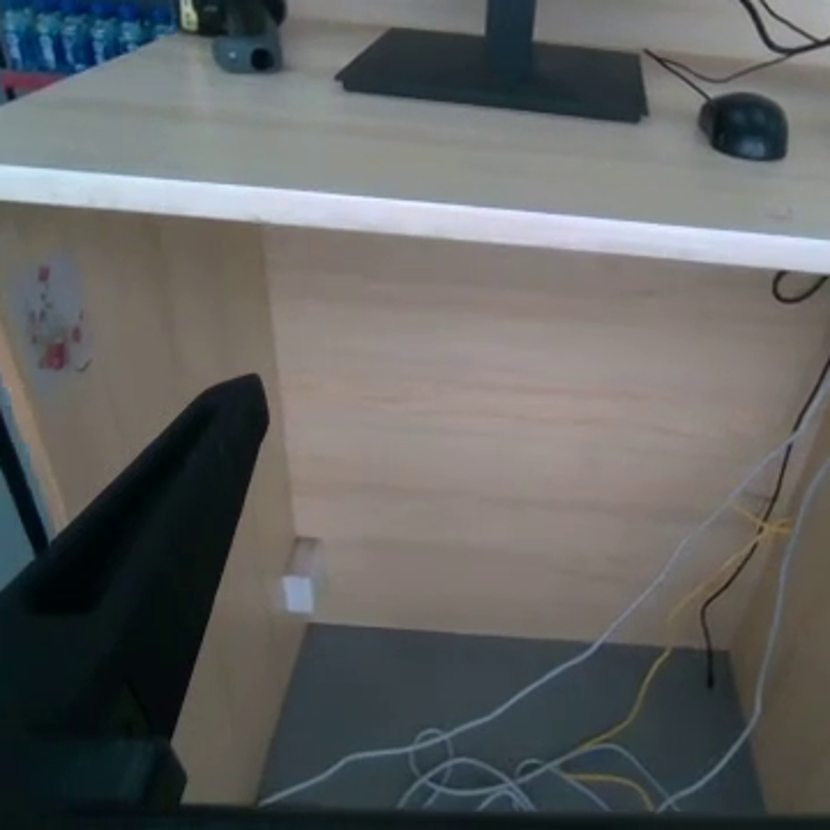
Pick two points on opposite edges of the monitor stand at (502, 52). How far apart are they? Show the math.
Actual size ≈ 21.0 cm
Edge pixels: (379, 39), (640, 68)
Size in pixels = sqrt((640 - 379)^2 + (68 - 39)^2) = 263 px
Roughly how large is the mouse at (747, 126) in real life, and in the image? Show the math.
Actual size ≈ 5.3 cm
Edge pixels: (699, 126), (787, 126)
Size in pixels = 787 - 699 = 88 px
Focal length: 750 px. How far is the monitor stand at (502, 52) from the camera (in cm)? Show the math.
Depth = focal length * actual size / size in pixels = 750 * 21.0 / 263 = 59.9 cm
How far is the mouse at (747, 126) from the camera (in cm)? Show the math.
Depth = focal length * actual size / size in pixels = 750 * 5.3 / 88 = 45.2 cm
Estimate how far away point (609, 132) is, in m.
0.49
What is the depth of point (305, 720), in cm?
111.7
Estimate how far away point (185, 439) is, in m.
0.11
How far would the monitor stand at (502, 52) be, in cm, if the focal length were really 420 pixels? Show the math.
Depth = focal length * actual size / size in pixels = 420 * 21.0 / 263 = 33.5 cm
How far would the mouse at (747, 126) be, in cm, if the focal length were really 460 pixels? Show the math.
Depth = focal length * actual size / size in pixels = 460 * 5.3 / 88 = 27.7 cm
